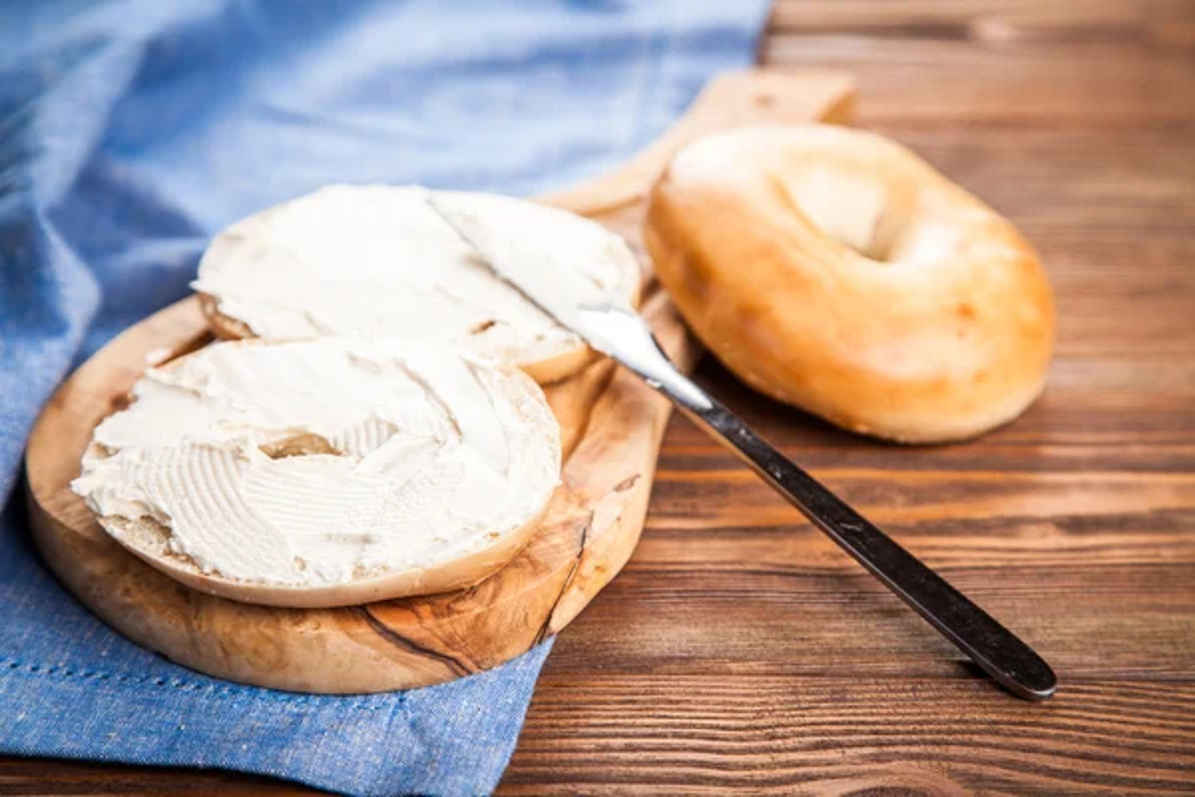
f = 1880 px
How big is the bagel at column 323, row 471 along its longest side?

0.100 meters

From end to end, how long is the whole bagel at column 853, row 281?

0.107 meters

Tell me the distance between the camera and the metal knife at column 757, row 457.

0.420 meters

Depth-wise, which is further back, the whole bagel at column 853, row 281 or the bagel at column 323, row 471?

the whole bagel

